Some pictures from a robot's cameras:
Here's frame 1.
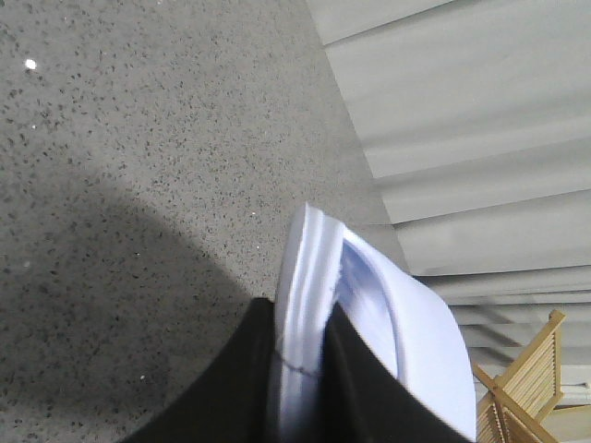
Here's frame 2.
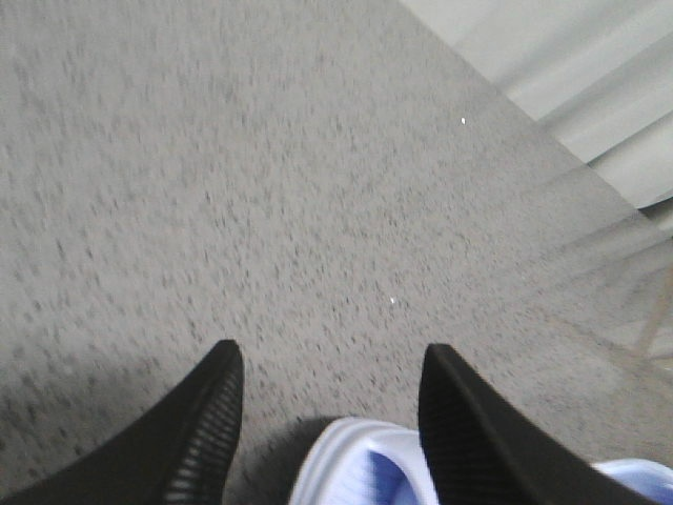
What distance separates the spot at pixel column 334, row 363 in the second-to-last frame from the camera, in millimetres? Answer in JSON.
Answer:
{"estimate_mm": 86}
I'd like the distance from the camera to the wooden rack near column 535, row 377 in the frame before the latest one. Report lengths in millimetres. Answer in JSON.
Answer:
{"estimate_mm": 1017}
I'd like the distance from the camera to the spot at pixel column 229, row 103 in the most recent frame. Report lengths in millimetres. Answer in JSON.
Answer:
{"estimate_mm": 261}
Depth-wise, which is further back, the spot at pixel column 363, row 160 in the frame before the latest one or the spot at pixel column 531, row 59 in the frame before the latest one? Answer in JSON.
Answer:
{"estimate": "spot at pixel column 363, row 160 in the frame before the latest one"}
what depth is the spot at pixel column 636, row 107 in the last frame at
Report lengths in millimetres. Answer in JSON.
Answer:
{"estimate_mm": 618}
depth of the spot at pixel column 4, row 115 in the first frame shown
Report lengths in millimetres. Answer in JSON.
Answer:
{"estimate_mm": 186}
